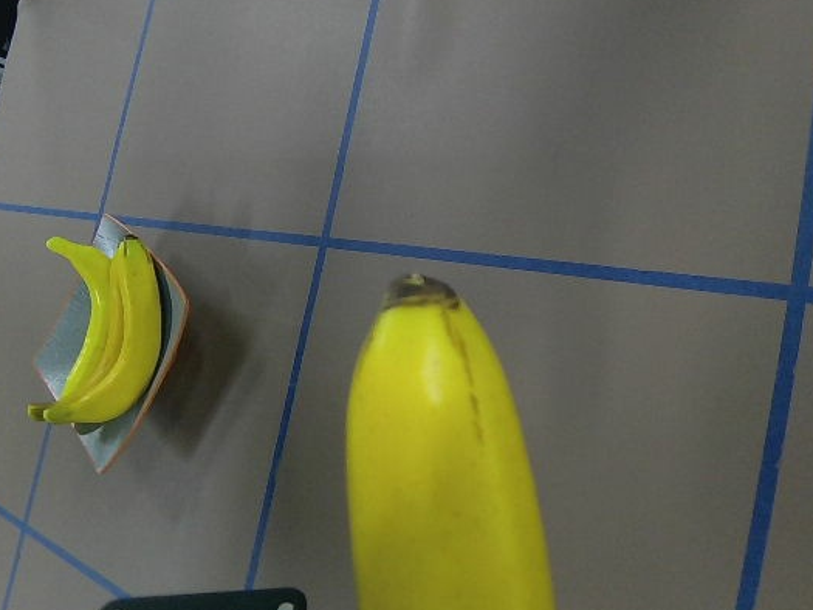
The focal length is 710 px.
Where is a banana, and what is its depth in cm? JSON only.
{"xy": [449, 548], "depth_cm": 13.0}
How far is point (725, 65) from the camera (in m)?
0.483
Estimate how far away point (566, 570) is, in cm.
48.5
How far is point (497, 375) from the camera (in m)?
0.148
